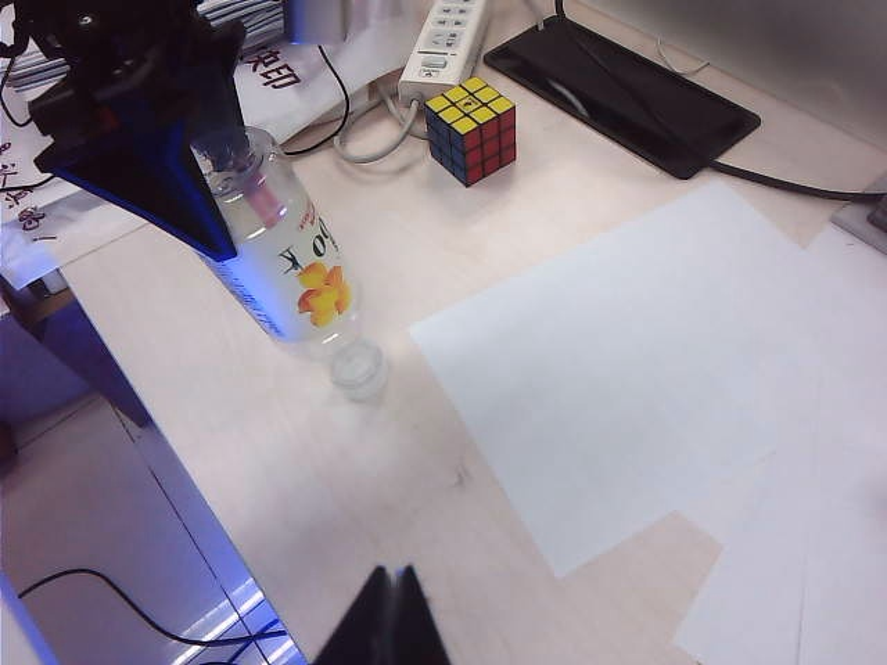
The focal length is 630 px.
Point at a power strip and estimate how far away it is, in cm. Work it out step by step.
Position in the image: (444, 42)
Edge pixels: (418, 39), (475, 64)
Apparent size = √((475 - 418)² + (64 - 39)²) = 62 px
Actual size ≈ 6.2 cm
Distance = focal length × actual size / apparent size = 630 × 6.2 / 62 = 63.0 cm
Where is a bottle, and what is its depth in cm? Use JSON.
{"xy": [284, 263], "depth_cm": 33.7}
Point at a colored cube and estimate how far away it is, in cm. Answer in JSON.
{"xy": [473, 130], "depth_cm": 52.4}
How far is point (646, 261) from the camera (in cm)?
50.3
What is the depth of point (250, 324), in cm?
50.1
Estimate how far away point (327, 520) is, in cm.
40.6
